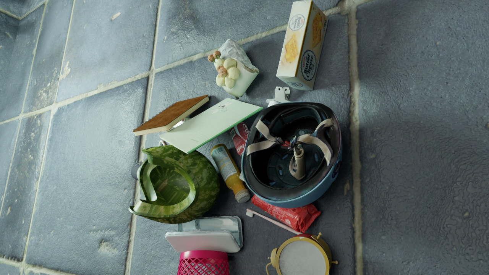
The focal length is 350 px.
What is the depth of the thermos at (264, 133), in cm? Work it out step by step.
Edges: (271, 100), (243, 180)
Actual span across the view ≈ 22.7 cm
Span in pixels = √((271 - 243)² + (180 - 100)²) = 85 px
Distance from the camera = focal length × actual span / span in pixels = 350 × 22.7 / 85 = 93.5 cm
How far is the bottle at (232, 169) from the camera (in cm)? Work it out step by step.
Edges: (215, 145), (245, 202)
Actual span across the view ≈ 18.3 cm
Span in pixels = √((245 - 215)² + (202 - 145)²) = 64 px
Distance from the camera = focal length × actual span / span in pixels = 350 × 18.3 / 64 = 100.1 cm
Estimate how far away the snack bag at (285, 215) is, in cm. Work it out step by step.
Edges: (254, 194), (308, 228)
Actual span across the view ≈ 15.5 cm
Span in pixels = √((308 - 254)² + (228 - 194)²) = 64 px
Distance from the camera = focal length × actual span / span in pixels = 350 × 15.5 / 64 = 84.8 cm
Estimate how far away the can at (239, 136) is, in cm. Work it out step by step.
Edges: (231, 128), (241, 155)
Actual span across the view ≈ 8.1 cm
Span in pixels = √((241 - 231)² + (155 - 128)²) = 29 px
Distance from the camera = focal length × actual span / span in pixels = 350 × 8.1 / 29 = 97.8 cm
